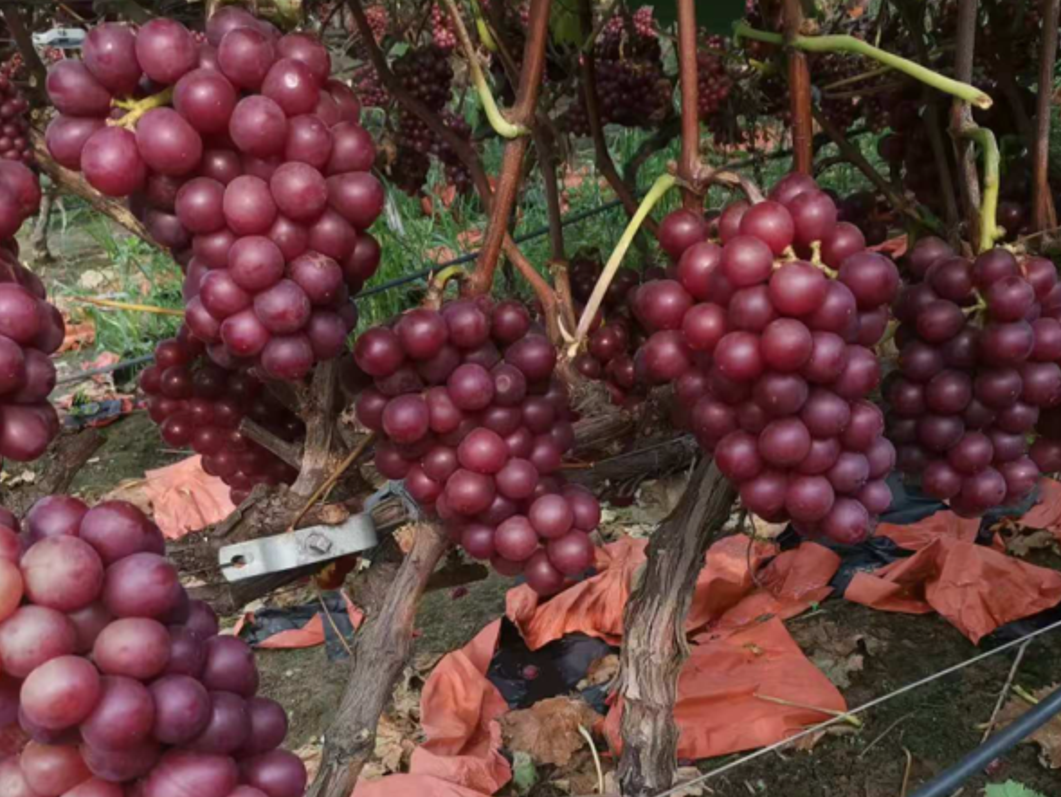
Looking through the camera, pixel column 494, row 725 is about 136.3 centimeters away.
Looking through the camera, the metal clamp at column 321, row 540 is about 72.8 centimeters away.
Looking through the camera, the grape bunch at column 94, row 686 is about 45.0 centimeters away.
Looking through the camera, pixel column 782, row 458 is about 59.1 centimeters away.
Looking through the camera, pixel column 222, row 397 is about 72.8 centimeters away.
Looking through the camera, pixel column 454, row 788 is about 123.5 centimeters away.
